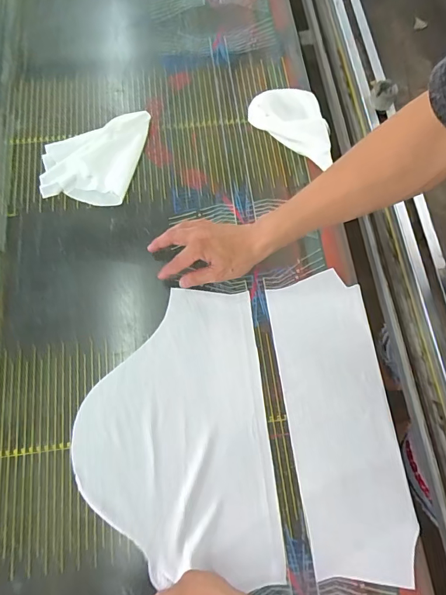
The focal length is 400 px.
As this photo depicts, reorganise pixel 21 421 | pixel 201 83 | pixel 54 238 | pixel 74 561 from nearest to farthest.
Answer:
pixel 74 561 < pixel 21 421 < pixel 54 238 < pixel 201 83

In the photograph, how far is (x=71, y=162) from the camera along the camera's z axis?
655 mm

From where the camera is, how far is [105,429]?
53.2 centimetres

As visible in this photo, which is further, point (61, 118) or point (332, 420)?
point (61, 118)

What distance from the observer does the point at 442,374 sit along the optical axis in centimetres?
54.8

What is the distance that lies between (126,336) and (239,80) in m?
0.505

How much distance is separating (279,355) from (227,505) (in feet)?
0.676

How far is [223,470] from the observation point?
1.697 feet

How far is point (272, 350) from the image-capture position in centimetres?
57.4

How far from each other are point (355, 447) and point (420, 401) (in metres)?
0.115

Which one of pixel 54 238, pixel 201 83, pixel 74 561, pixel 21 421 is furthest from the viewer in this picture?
pixel 201 83

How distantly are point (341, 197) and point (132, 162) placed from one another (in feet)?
1.223

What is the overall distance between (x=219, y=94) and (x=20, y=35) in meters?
0.401

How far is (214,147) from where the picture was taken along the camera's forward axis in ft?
2.252

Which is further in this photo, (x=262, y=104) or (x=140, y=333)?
(x=262, y=104)

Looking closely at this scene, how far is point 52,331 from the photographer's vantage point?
57.4cm

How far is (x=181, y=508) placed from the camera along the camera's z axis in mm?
501

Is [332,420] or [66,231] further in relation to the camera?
[66,231]

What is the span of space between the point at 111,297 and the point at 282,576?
424mm

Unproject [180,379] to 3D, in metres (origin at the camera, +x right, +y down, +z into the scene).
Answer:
(-0.059, 0.114, 0.556)

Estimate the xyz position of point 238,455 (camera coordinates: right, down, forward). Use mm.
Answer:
(20, 206, 525)

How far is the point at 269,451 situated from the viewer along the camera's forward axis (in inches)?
20.71

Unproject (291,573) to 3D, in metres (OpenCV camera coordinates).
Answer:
(0.083, 0.332, 0.482)
